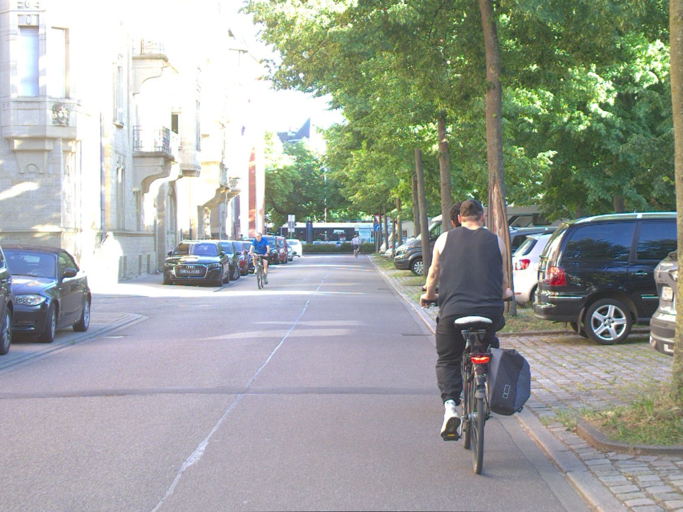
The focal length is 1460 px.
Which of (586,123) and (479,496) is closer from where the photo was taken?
(479,496)

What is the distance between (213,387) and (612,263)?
286 inches

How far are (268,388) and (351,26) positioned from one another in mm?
8791

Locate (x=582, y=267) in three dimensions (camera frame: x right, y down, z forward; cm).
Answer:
(323, 16, 1959)

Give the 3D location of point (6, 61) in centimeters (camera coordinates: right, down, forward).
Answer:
(-946, -546, 4134)

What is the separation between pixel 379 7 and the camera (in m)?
22.0

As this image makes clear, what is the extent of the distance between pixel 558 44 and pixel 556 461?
1427 centimetres

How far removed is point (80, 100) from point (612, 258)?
2474 cm

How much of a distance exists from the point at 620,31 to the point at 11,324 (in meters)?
9.36

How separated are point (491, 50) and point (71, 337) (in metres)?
7.98

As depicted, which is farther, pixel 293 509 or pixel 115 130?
pixel 115 130

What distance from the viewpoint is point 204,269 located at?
47.0 metres

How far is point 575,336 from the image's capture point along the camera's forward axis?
2125cm

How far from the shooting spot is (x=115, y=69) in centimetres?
4779

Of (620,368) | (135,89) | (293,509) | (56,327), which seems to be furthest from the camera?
(135,89)

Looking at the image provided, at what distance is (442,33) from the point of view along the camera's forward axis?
1007 inches

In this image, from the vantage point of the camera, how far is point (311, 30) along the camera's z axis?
21.5m

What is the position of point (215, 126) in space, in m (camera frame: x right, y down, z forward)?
(-6.37, -6.52, 74.01)

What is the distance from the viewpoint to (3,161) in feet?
136

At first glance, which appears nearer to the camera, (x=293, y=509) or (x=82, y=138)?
(x=293, y=509)

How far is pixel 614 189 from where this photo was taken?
4257cm

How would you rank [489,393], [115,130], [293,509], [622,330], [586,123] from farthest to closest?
[115,130] > [586,123] > [622,330] > [489,393] > [293,509]

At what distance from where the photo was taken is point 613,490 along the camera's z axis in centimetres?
852
